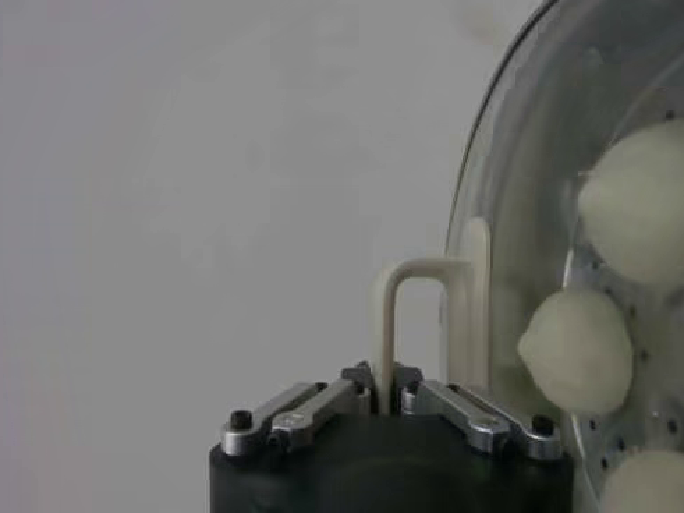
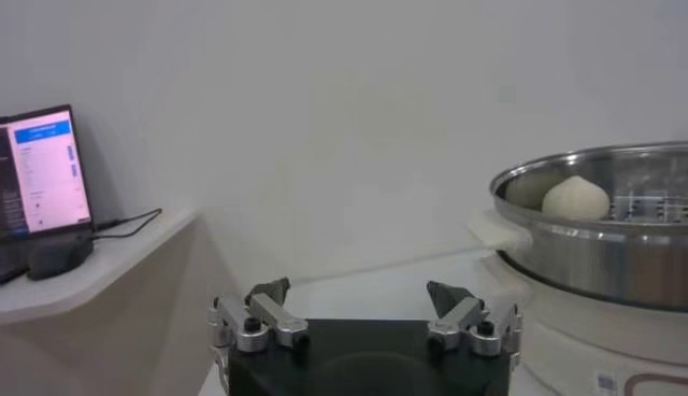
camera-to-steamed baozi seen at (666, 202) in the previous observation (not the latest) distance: 6.9 in
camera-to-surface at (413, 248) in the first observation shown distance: 20.0 in
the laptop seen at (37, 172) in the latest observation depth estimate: 25.7 in
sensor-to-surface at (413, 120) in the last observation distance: 26.5 in
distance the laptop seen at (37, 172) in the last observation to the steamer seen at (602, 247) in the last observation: 34.3 in
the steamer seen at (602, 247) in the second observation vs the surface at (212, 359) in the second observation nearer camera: The steamer seen at (602, 247) in the second observation
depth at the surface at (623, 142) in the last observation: 26.5 in
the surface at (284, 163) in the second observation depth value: 27.4 in
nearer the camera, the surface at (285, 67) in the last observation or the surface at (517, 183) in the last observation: The surface at (517, 183) in the last observation
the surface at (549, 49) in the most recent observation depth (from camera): 25.1 in
